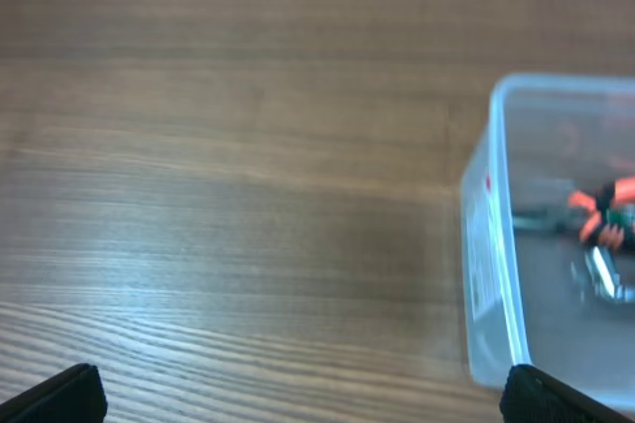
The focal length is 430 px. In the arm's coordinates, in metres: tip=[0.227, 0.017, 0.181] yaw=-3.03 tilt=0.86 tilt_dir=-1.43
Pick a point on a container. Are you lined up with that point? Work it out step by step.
Container: pixel (583, 130)
Where the gripper would land if lowered vertically: (313, 406)
Offset right in the picture ≈ 0.181 m
Offset up in the picture ≈ 0.172 m
Picture right, in the arm's axes = (cos(yaw), sin(yaw)) = (cos(-3.03), sin(-3.03)) = (-0.994, -0.111)
Picture up, in the arm's axes = (-sin(yaw), cos(yaw)) = (0.111, -0.994)
Move = offset right × picture right + offset up × picture up = 0.181 × (-0.994, -0.111) + 0.172 × (0.111, -0.994) = (-0.161, -0.191) m
New position = tip + move = (0.227, 0.017) + (-0.161, -0.191) = (0.066, -0.174) m
Distance to move = √((-0.161)² + (-0.191)²) = 0.250 m
Lined up (within 0.02 m)? 0.250 ≥ 0.02, so no
